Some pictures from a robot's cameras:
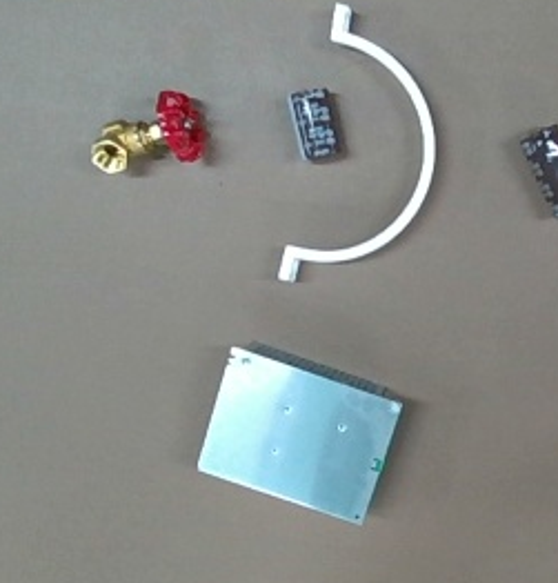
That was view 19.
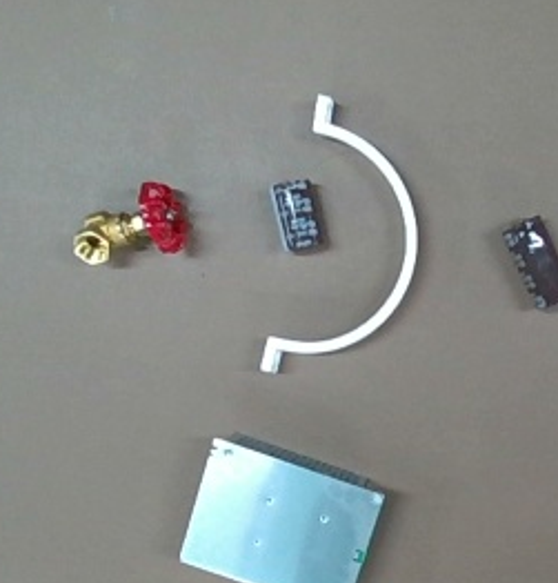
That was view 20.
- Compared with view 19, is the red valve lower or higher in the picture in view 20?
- Lower
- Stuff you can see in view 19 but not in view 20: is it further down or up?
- Down
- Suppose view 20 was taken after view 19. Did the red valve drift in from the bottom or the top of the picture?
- The top
